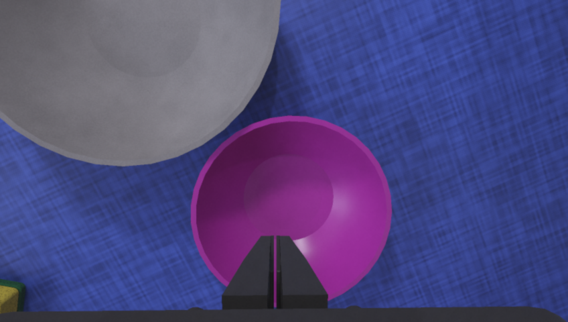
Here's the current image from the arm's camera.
Q1. Tell me whether the bowl located at (130, 73) is above or below the gripper axis in the wrist view, and how far. Answer in a sentence.
A1. In the end effector frame, the vertical misalignment between the approach axis and the bowl located at (130, 73) is 75 mm up.

Q2. What is the lateral distance, with direction, from the gripper tips to the bowl located at (130, 73)? Answer in a sentence.
A2. I need to move sideways to line up with the bowl located at (130, 73), and the move is 91 mm to the left.

Q3. Do you need to move left to be aligned with the bowl located at (293, 198)? (yes/no)
A3. No.

Q4. Right or left: which way to slide the gripper toward pixel (333, 171)? Answer in a sentence.
A4. From the hand's current position, pixel (333, 171) is to the right.

